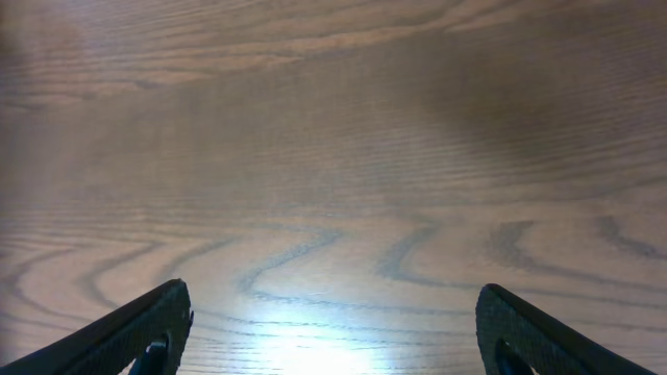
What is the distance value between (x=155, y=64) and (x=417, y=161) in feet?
1.054

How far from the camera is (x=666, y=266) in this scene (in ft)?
0.813

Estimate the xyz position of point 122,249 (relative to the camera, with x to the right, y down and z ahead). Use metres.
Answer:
(-0.228, 0.070, 0.367)

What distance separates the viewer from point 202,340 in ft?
1.078

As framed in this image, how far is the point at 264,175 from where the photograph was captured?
338mm

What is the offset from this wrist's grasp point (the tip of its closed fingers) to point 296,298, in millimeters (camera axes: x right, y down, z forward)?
(-31, 69, 217)

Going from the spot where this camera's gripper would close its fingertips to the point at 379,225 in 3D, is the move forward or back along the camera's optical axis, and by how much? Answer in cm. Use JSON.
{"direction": "forward", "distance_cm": 20.8}

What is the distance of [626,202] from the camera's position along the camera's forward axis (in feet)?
0.851

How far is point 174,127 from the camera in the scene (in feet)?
1.228

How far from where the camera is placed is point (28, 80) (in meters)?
0.444

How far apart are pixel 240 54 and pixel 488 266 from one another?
1.057ft

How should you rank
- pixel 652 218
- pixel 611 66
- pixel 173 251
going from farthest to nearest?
pixel 173 251 > pixel 611 66 > pixel 652 218

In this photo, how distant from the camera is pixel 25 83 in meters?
0.445

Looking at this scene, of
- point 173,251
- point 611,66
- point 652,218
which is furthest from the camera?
point 173,251

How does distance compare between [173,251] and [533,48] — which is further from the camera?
[173,251]

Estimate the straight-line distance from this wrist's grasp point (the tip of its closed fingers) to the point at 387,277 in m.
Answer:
0.211

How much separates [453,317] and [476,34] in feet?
0.821

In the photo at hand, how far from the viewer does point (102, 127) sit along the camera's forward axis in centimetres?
40.0

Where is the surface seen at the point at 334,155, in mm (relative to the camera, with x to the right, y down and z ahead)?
(4, -29, 323)

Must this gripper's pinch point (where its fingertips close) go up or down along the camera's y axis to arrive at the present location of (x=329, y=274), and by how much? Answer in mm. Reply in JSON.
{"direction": "down", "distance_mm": 46}

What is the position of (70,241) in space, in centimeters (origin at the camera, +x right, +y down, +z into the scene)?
(-30.1, 6.4, 38.7)

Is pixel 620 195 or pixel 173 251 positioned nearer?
pixel 620 195

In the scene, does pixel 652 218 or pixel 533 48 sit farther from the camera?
pixel 533 48

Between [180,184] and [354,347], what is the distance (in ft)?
0.787

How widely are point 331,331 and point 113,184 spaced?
294 millimetres

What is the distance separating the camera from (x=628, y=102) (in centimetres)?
26.9

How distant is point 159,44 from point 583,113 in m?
0.441
